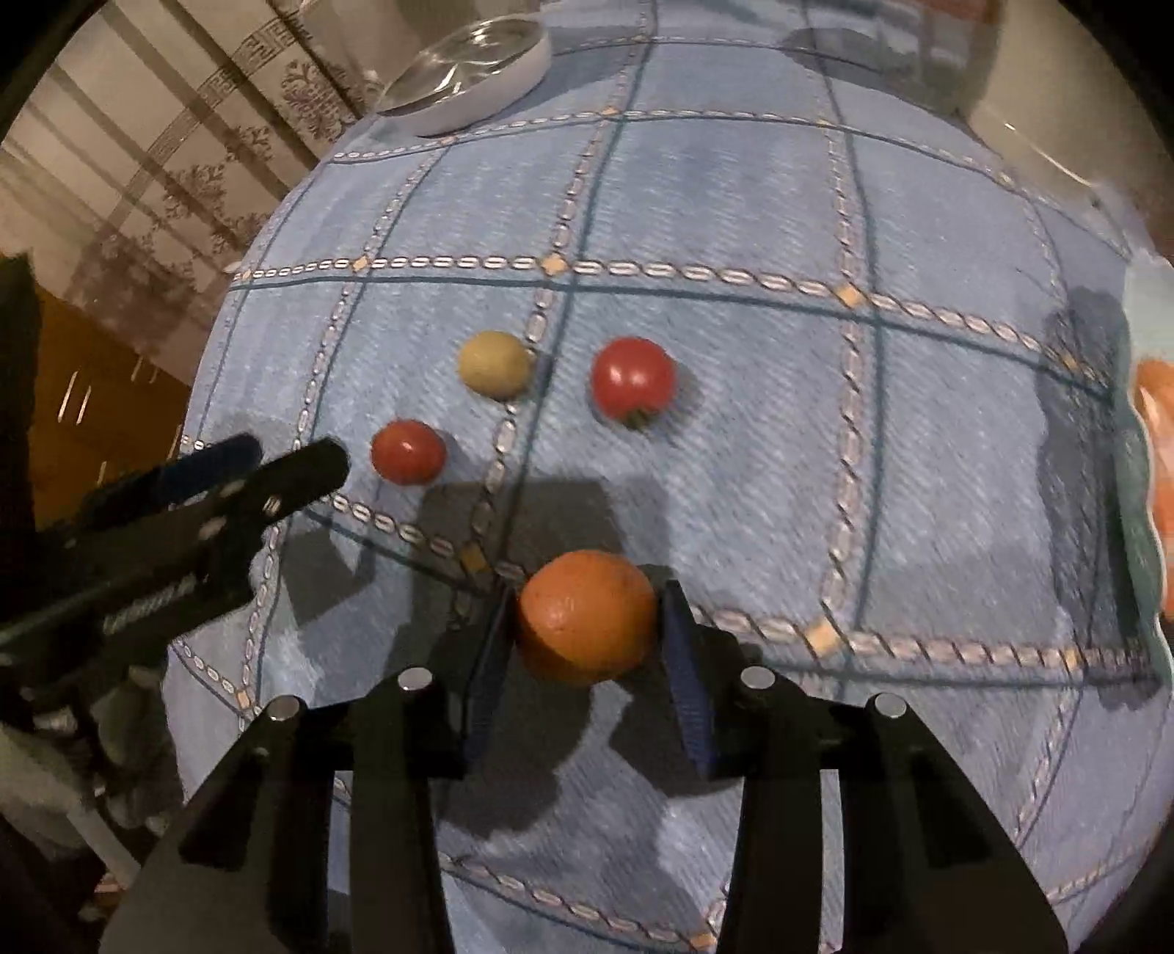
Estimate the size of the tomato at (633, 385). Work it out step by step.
Real size ≈ 3.0 cm
Edges: (633, 337), (633, 426)
Size in pixels = 426 - 337 = 89 px
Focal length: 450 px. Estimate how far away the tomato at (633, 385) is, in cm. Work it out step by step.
Depth = focal length × real size / size in pixels = 450 × 3.0 / 89 = 15.2 cm
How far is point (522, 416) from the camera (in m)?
0.174
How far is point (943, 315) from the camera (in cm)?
13.2
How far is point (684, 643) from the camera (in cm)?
9.1
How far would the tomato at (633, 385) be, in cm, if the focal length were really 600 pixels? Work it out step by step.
Depth = focal length × real size / size in pixels = 600 × 3.0 / 89 = 20.2 cm
